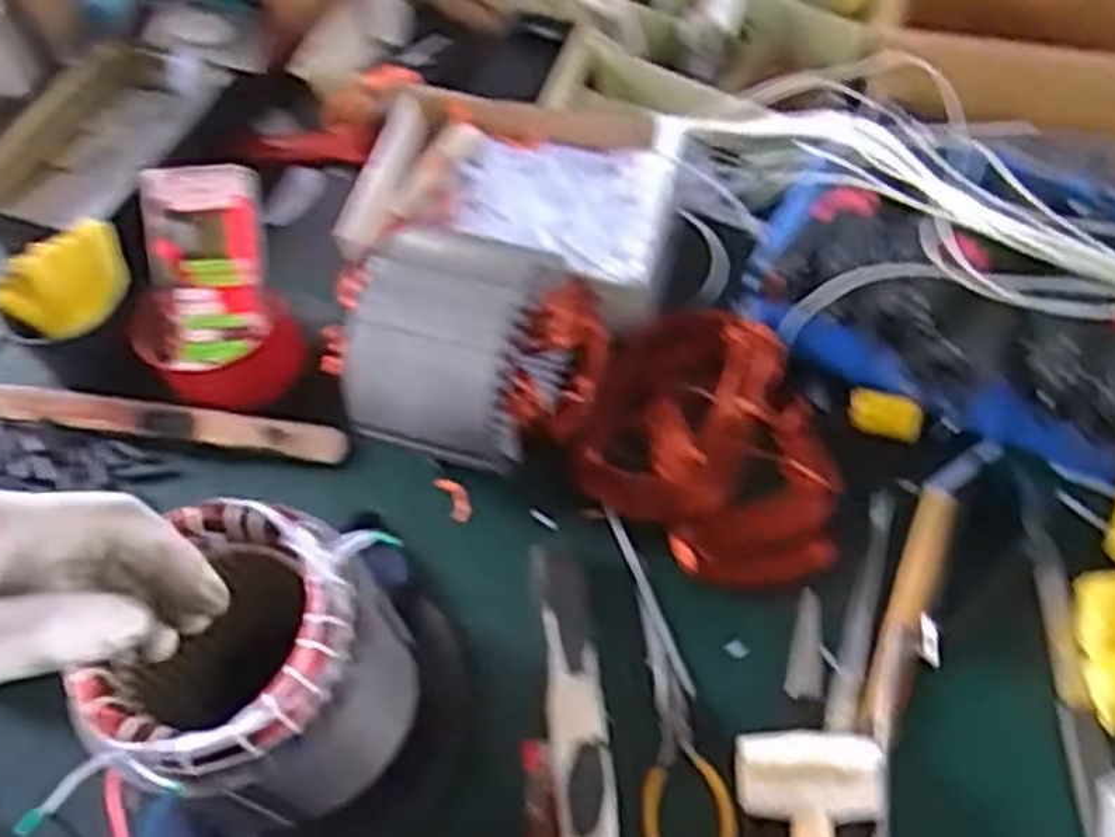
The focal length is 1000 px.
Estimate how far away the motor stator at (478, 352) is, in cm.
69.0
